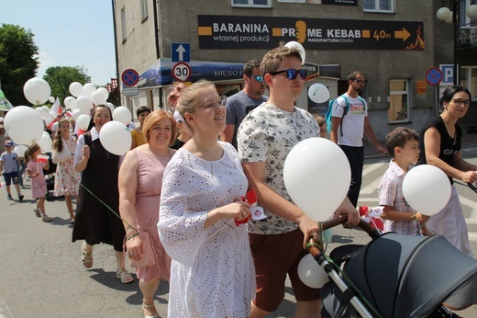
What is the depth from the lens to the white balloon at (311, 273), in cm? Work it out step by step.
Edge pixels: (300, 260), (323, 285)
Actual size across the line of sight ≈ 18.9 cm
Apparent size = √((323 − 300)² + (285 − 260)²) = 34 px
Focal length ≈ 420 px
Depth = focal length × actual size ÷ apparent size = 420 × 18.9 ÷ 34 = 233.5 cm
